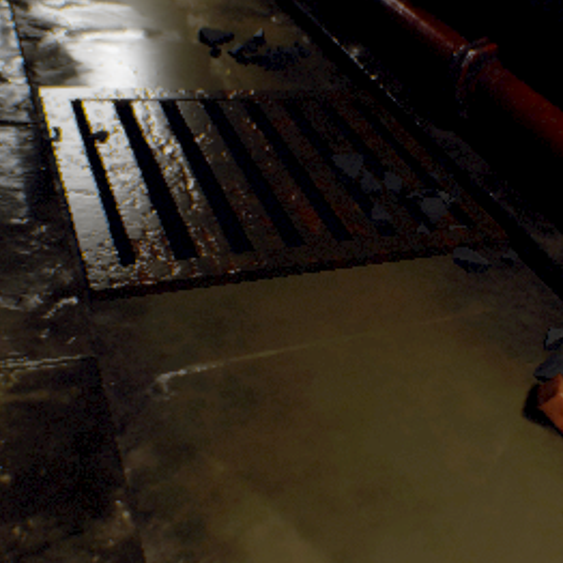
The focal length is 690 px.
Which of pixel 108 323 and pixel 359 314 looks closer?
pixel 108 323

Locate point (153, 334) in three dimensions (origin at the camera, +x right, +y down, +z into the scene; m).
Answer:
(-0.36, 0.15, 2.16)

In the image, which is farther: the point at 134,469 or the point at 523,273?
the point at 523,273

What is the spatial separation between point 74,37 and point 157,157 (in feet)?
4.37

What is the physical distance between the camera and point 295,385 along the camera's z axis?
2052 millimetres

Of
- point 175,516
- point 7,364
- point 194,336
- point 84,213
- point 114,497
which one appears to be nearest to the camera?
point 114,497

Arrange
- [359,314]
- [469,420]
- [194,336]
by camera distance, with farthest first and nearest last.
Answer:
1. [359,314]
2. [194,336]
3. [469,420]

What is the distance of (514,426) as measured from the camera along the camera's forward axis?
6.55 feet

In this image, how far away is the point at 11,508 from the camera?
1.54 meters

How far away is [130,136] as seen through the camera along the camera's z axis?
3.07 meters

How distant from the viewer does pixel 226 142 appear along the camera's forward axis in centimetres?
314

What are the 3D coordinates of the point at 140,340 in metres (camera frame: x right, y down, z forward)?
(-0.39, 0.17, 2.14)

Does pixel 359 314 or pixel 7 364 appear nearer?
pixel 7 364

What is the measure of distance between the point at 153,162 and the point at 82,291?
829mm

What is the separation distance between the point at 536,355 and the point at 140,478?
1.31 m

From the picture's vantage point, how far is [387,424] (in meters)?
1.97

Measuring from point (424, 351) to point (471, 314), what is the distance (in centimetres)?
29

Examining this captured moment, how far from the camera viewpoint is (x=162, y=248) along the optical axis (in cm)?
244

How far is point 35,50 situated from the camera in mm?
3626

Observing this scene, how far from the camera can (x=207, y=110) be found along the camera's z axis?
336cm

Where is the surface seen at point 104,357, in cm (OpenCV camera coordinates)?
(-47, 21, 207)

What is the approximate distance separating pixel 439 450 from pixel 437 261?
923mm

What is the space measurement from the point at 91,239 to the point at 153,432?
2.62 feet
